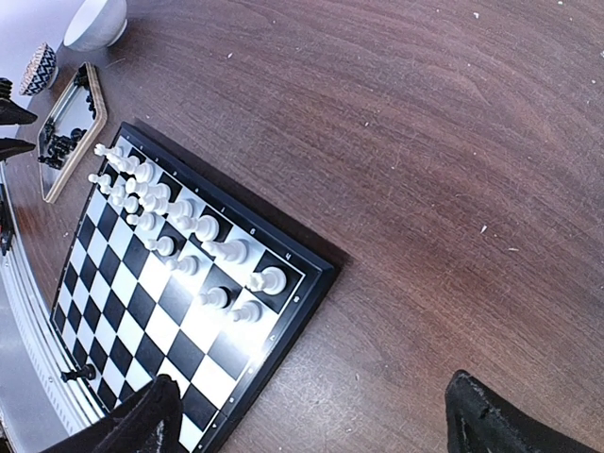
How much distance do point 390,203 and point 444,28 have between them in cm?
14.9

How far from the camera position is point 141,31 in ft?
1.150

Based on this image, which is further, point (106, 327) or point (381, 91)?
point (106, 327)

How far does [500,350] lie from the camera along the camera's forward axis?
164 millimetres

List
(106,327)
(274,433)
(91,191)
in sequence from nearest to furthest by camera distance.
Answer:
(274,433), (106,327), (91,191)

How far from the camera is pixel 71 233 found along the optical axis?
338 millimetres

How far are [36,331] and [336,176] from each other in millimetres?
510

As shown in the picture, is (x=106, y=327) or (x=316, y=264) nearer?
(x=316, y=264)

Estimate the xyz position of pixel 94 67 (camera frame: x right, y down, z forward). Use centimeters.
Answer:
(-33.6, -24.8, 38.8)

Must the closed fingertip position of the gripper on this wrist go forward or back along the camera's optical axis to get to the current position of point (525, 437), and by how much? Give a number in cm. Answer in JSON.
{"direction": "back", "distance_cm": 4.3}

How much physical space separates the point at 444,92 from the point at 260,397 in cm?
26.1

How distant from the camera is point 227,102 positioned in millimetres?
265

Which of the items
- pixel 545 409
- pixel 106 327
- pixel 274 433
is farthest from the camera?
pixel 106 327

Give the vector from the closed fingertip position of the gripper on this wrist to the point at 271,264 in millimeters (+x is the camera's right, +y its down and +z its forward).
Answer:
(-25, -28, 117)

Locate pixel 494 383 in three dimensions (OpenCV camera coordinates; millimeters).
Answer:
(118, 101, 162)

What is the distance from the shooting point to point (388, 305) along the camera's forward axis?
7.67 inches

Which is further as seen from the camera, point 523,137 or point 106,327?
point 106,327

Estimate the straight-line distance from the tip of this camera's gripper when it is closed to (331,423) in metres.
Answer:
0.135

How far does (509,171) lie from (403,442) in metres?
0.193

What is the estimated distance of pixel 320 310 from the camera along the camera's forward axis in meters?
0.211

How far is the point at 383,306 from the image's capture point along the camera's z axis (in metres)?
0.196

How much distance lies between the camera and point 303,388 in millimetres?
206

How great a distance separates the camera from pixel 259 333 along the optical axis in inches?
8.11

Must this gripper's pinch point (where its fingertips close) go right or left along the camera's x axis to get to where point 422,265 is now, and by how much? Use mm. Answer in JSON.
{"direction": "right", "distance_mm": 70}

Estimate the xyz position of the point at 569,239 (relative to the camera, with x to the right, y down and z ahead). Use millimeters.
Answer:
(167, 9, 157)

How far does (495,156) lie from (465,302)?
0.096m

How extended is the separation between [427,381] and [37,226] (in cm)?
56.2
